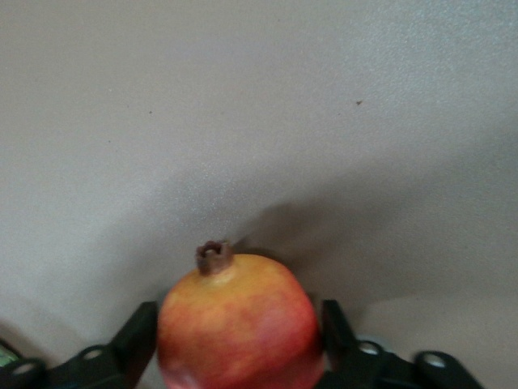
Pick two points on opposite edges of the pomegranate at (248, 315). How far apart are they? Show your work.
Actual span ≈ 6.8 cm
Opposite edges: (159, 315), (315, 315)
Apparent span = 315 - 159 = 156 px
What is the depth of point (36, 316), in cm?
23.0
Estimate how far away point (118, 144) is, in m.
0.183
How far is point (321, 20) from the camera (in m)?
0.142
